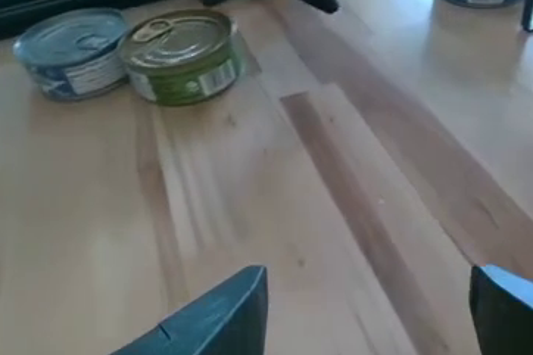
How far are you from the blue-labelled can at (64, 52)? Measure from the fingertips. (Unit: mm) approx 344 millimetres
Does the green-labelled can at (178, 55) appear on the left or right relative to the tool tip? It's left for the green-labelled can at (178, 55).
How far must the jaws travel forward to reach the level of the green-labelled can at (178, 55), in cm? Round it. Estimated 25 centimetres.
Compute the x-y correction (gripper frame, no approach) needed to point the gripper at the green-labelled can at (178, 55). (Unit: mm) Go 117 millimetres left and 36 millimetres up.
